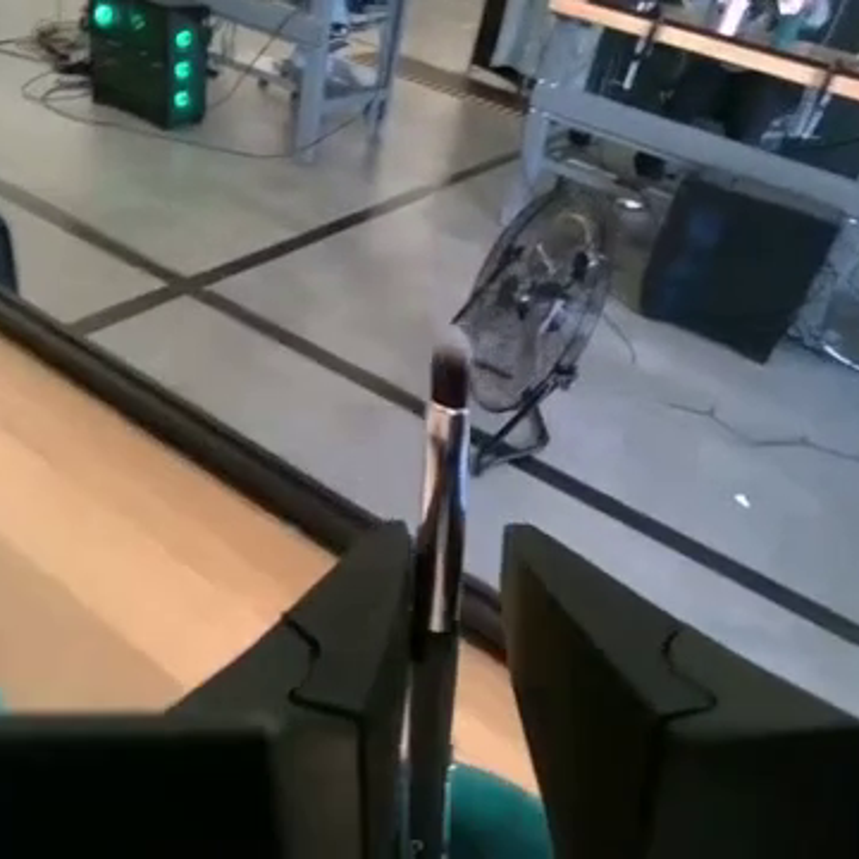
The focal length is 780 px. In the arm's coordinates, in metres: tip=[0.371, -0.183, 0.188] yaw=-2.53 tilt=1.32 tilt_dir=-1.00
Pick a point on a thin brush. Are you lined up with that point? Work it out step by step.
Thin brush: at (445, 487)
Where the gripper would land if lowered straight down: below the picture
Error right in the picture: about -0.006 m
Error up in the picture: about -0.005 m, ignoring height (the point only appears above the landing spot because of the viewpoint)
Picture right, in the arm's axes = (cos(yaw), sin(yaw)) = (cos(-2.53), sin(-2.53)) = (-0.819, -0.574)
Picture up, in the arm's axes = (-sin(yaw), cos(yaw)) = (0.574, -0.819)
Move = error right * picture right + error up * picture up = -0.006 * (-0.819, -0.574) + (-0.005) * (0.574, -0.819) = (0.002, 0.008) m
Goal = tip + move = (0.371, -0.183) + (0.002, 0.008) = (0.373, -0.175) m
Distance to move = sqrt(0.002^2 + 0.008^2) = 0.008 m
Lined up (within 0.02 m)? 0.008 < 0.02, so yes
